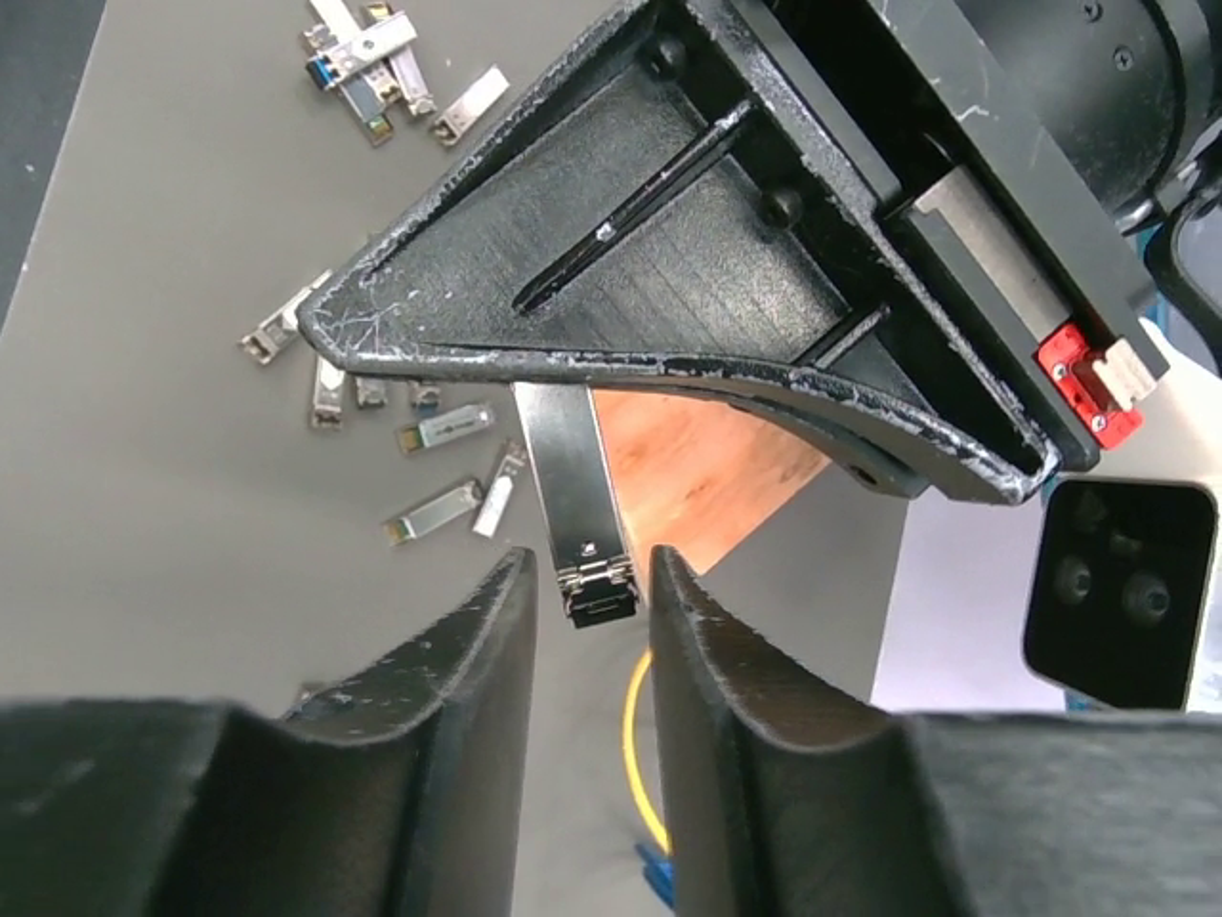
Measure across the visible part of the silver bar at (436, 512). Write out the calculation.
Actual span ≈ 5.7 cm
Edge pixels: (388, 537), (480, 490)
Apparent span = √((480 − 388)² + (537 − 490)²) = 103 px
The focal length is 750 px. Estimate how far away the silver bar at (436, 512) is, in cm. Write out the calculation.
Distance from the camera = focal length × actual span ÷ apparent span = 750 × 5.7 ÷ 103 = 41.5 cm
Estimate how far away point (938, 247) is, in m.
0.11
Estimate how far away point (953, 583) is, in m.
0.70
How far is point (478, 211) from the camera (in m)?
0.12
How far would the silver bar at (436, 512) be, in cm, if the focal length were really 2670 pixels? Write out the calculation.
Distance from the camera = focal length × actual span ÷ apparent span = 2670 × 5.7 ÷ 103 = 147.8 cm
